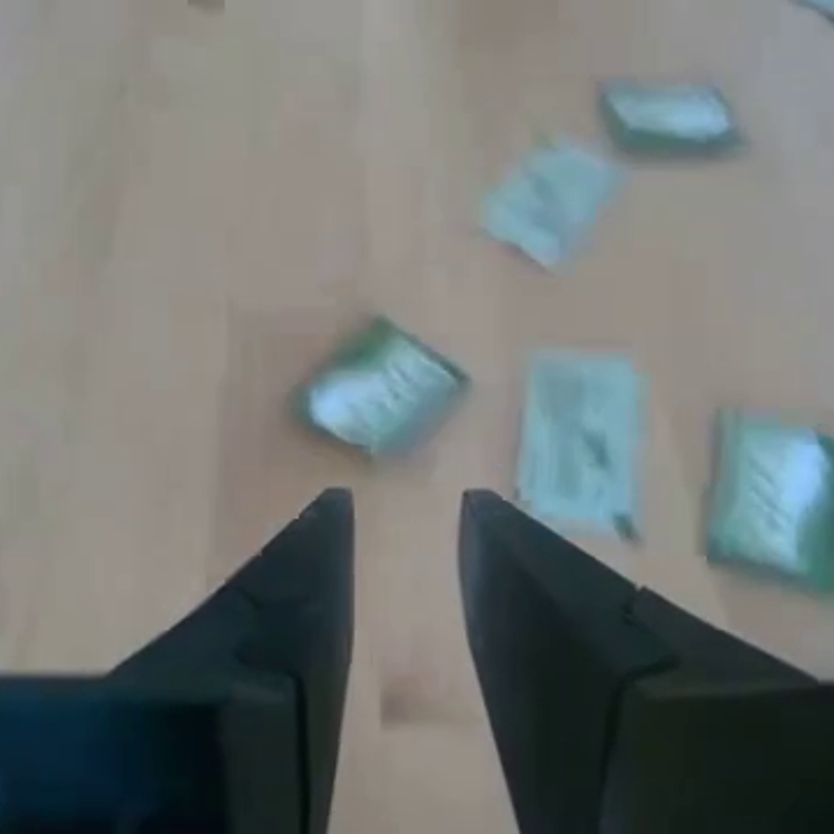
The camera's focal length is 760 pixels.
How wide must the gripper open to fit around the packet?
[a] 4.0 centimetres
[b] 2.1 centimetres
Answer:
a
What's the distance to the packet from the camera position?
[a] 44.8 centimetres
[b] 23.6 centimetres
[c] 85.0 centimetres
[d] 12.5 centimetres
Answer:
b
